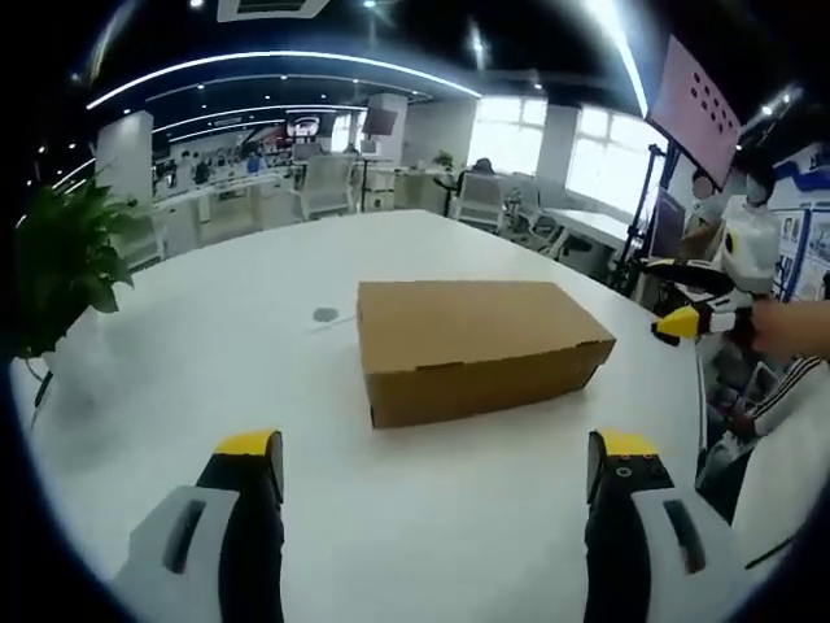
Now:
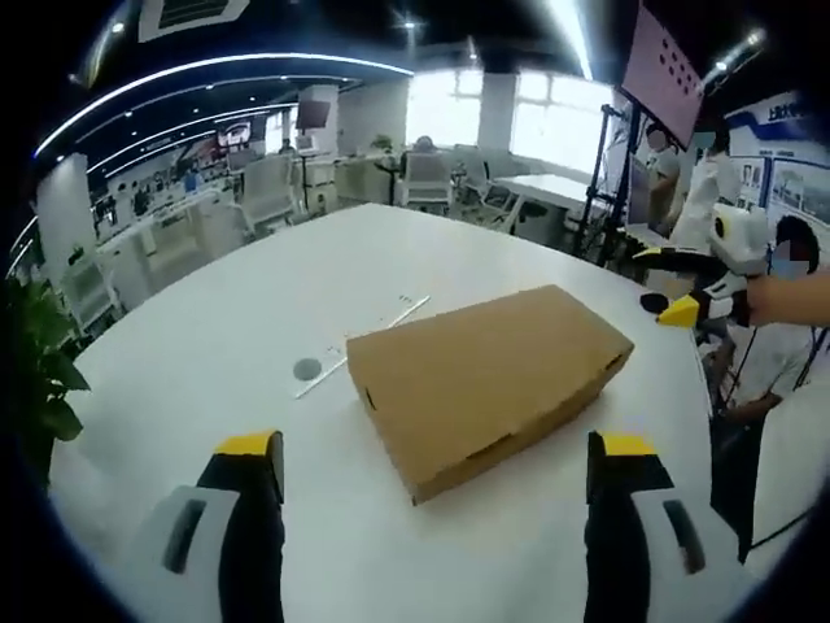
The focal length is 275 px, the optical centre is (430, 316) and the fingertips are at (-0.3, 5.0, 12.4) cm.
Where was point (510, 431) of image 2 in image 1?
[463, 361]
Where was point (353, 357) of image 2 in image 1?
[361, 294]
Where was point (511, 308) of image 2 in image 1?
[504, 289]
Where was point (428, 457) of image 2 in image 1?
[390, 361]
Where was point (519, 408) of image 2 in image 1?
[481, 349]
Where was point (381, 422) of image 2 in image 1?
[364, 333]
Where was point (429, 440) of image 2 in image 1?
[396, 351]
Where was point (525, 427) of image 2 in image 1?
[480, 363]
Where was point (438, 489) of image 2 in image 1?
[409, 420]
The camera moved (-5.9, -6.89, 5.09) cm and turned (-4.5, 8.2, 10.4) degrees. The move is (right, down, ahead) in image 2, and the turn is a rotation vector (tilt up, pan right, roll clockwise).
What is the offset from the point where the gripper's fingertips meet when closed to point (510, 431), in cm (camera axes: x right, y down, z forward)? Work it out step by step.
Same point in image 1: (463, 361)
Lens distortion: too large to triangulate
Estimated depth: about 18.9 cm
Right of the camera: about 6.1 cm
Down from the camera: about 8.7 cm
From the fingertips = (right, down, depth) - fingertips = (6.1, 8.7, 18.9) - (-0.3, 5.0, 12.4) = (6.4, 3.7, 6.5) cm
Is that point where the fingertips would close? no
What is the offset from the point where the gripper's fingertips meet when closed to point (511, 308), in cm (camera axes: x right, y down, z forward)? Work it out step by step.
Same point in image 1: (504, 289)
Lens distortion: small
Corrected for the turn = (504, 289) rotated by (4.5, -8.2, -10.4) degrees = (456, 259)
Parallax in x = 456 - 511 = -55 px
Pixels from centre = 456 - 430 = 26 px
Depth = (focal length * move right - pixels from centre * move ahead) / parallax = (275 * (-5.9) - 26 * 5.09) / (-55) = (-1622.5 - 132.34) / (-55) = -1754.84 / (-55) = 31.9 cm
Right of the camera: about 9.7 cm
Down from the camera: about -1.0 cm
From the fingertips = (right, down, depth) - fingertips = (9.7, -1.0, 31.9) - (-0.3, 5.0, 12.4) = (10.0, -6.0, 19.5) cm
Is that point where the fingertips would close? no
